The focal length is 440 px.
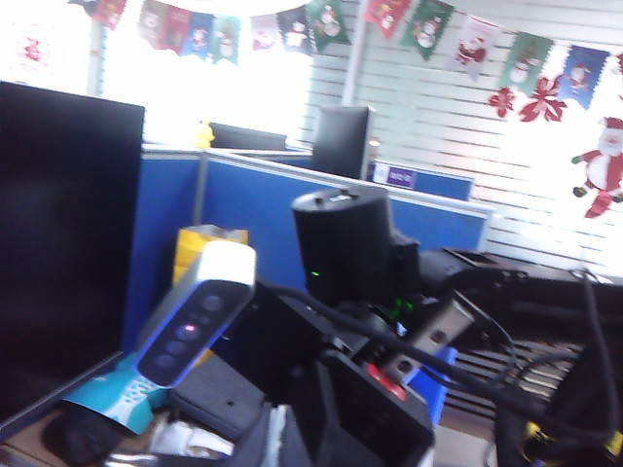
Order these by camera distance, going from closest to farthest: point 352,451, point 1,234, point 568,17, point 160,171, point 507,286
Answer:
1. point 352,451
2. point 507,286
3. point 1,234
4. point 160,171
5. point 568,17

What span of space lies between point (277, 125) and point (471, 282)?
210.0cm

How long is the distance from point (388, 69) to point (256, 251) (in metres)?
1.474

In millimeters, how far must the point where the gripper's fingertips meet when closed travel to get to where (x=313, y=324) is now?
104

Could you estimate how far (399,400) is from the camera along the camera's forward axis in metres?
0.186

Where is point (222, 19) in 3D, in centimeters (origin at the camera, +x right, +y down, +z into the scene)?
(-49.7, -109.7, 226.6)

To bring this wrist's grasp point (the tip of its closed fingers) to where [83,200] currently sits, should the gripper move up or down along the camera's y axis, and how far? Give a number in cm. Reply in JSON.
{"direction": "up", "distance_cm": 7.6}

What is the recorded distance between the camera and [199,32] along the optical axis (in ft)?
7.573

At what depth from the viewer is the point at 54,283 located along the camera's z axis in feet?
1.590

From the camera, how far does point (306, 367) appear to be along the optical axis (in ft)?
0.642

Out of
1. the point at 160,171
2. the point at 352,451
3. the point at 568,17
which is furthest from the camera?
the point at 568,17

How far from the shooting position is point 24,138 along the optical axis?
40.4cm

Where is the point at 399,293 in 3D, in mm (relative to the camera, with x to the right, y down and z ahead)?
(51, 37, 281)

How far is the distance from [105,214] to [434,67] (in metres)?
1.845

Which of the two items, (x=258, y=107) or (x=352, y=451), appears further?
(x=258, y=107)

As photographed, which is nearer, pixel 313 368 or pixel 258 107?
pixel 313 368

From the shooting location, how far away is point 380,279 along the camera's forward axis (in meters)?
0.267

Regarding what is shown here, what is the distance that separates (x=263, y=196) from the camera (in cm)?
93.1

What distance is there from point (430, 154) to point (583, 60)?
71.7 centimetres

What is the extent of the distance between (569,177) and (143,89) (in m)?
2.186

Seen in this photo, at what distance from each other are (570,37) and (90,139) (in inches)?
80.47

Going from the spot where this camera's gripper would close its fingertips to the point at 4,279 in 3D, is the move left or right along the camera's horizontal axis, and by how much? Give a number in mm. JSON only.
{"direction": "left", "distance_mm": 291}

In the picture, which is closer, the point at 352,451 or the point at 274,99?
the point at 352,451

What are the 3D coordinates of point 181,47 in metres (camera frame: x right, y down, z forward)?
(-0.731, -0.992, 2.346)

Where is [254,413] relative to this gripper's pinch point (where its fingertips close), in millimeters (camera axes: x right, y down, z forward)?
(-95, 248, 615)

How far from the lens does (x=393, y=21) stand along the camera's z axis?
2.052 meters

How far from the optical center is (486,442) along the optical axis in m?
2.025
